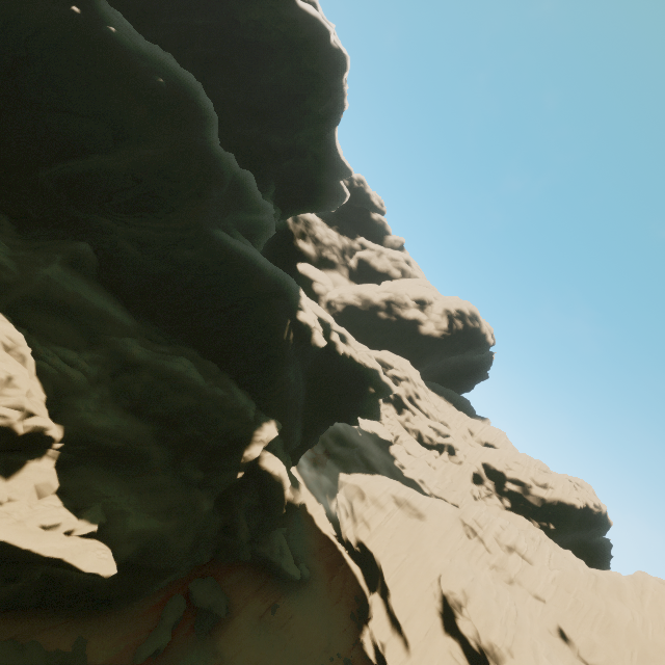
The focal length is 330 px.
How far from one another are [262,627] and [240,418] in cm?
1629

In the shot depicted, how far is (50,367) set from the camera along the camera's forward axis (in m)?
13.2

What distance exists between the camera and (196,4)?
31.1 m

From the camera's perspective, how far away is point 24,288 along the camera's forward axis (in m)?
15.1

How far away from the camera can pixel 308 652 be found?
25516 mm

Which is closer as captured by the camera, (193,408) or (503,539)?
(193,408)

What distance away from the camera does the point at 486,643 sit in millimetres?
25438

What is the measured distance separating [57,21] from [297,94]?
27107 mm

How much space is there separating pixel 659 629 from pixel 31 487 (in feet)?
143

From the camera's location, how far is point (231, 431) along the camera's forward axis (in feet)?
69.3

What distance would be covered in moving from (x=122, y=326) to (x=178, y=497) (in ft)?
34.2

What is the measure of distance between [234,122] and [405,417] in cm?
4963

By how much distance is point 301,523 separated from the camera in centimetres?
3850

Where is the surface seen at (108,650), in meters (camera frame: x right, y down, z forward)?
(-10.59, 15.06, 15.73)

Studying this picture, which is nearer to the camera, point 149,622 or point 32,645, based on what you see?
point 32,645

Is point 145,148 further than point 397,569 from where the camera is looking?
No

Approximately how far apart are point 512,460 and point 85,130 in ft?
209

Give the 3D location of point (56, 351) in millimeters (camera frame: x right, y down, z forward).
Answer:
(-12180, 849, 14680)

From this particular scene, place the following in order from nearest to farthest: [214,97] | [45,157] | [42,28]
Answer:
[42,28]
[45,157]
[214,97]

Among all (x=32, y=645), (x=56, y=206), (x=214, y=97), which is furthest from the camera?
(x=214, y=97)

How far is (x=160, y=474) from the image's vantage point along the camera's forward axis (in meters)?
16.7

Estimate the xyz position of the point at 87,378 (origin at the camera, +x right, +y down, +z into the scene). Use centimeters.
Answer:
(-1140, 215, 1549)

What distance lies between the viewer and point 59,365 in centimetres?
1394
